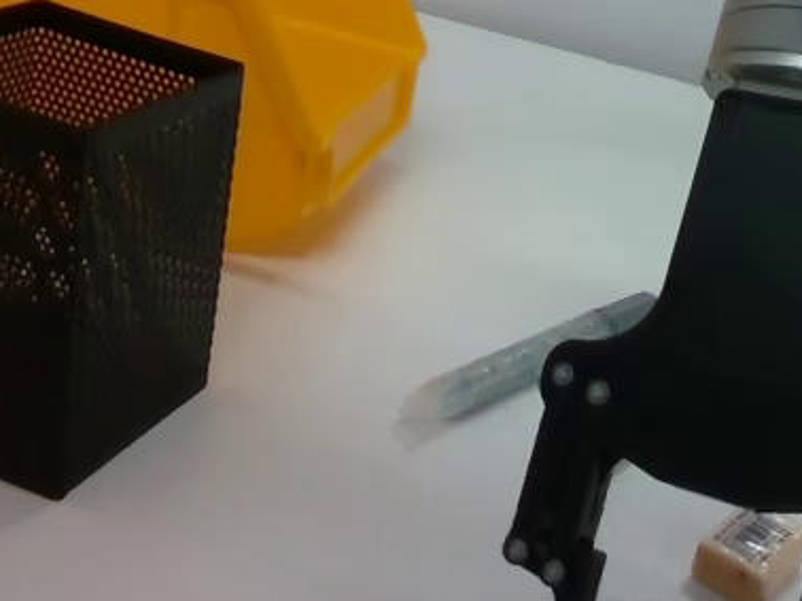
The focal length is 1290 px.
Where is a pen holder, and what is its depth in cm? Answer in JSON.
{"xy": [81, 130], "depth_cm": 30.9}
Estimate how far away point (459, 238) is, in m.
0.553
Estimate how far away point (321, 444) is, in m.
0.397
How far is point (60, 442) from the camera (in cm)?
34.3
